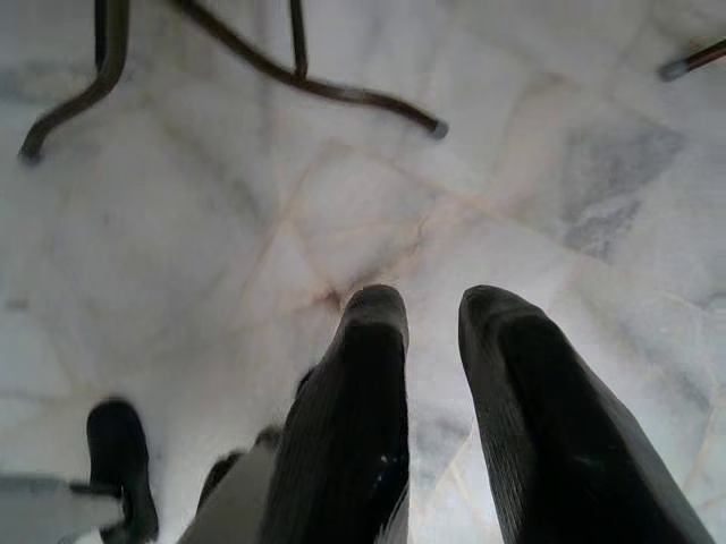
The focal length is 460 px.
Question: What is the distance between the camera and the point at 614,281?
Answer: 68.4 cm

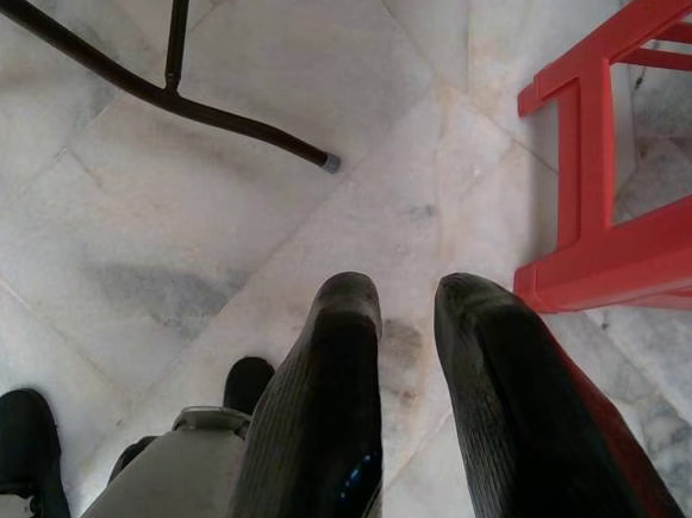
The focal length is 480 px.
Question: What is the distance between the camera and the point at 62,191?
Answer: 66.7 cm

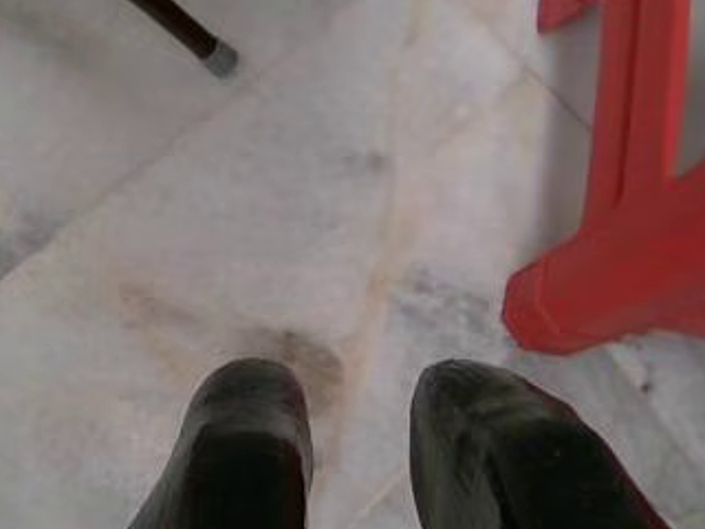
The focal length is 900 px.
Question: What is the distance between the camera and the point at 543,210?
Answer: 80.9 cm

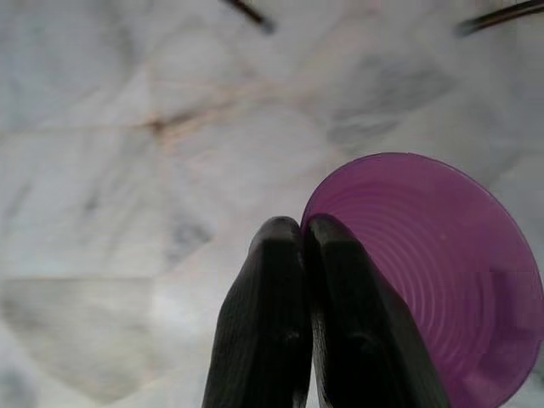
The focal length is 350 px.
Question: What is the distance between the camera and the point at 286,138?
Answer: 76.9 cm

